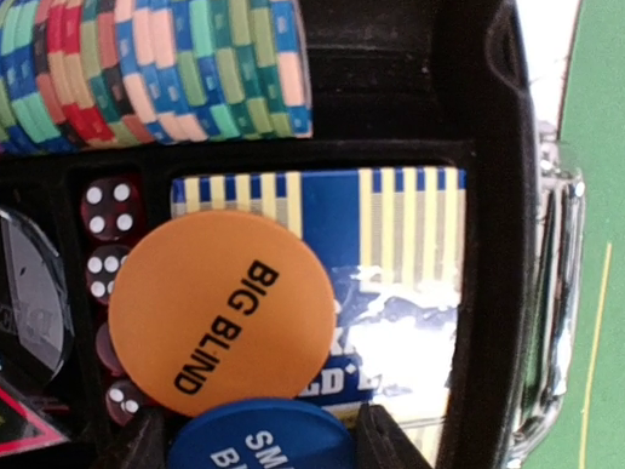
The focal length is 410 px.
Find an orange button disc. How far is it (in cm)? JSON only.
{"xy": [223, 312], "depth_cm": 8.2}
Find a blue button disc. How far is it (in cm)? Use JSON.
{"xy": [256, 455], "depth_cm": 8.3}
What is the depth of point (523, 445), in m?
0.10
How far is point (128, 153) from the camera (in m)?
0.09
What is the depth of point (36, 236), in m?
0.10
